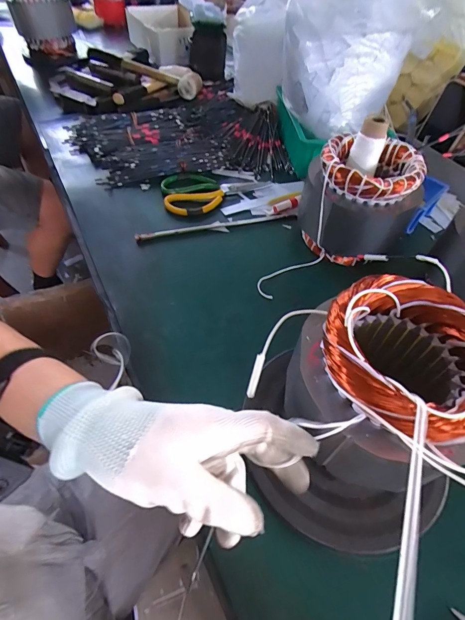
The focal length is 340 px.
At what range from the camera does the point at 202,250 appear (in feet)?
1.677

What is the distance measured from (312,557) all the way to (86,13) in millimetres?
1440

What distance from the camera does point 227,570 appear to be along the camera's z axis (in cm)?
27.2

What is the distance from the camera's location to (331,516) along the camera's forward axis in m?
0.294

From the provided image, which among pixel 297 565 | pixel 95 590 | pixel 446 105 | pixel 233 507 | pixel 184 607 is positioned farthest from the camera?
pixel 184 607

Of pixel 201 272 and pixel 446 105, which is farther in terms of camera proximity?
pixel 446 105

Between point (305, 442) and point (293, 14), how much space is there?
628 millimetres

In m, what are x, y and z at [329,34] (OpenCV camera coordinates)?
(0.159, -0.451, 0.560)

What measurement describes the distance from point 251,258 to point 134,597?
1.604 ft

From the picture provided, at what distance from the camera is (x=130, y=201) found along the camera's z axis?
0.578m

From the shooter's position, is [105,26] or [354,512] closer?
[354,512]

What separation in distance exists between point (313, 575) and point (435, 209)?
1.903 ft

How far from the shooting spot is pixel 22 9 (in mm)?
928

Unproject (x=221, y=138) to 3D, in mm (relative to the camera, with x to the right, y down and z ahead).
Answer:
(-22, -336, 671)

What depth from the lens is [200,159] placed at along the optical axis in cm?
62.8

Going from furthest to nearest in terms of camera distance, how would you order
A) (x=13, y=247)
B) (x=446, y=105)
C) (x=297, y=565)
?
1. (x=13, y=247)
2. (x=446, y=105)
3. (x=297, y=565)

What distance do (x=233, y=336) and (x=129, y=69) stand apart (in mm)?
717

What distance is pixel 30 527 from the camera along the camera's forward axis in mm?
299

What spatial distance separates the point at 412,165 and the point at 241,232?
0.250 metres

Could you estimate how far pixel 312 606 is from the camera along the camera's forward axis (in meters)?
0.258

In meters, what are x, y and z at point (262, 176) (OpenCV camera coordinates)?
(0.056, -0.249, 0.641)

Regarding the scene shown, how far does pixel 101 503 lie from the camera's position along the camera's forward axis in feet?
1.558

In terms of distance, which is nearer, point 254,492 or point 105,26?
point 254,492
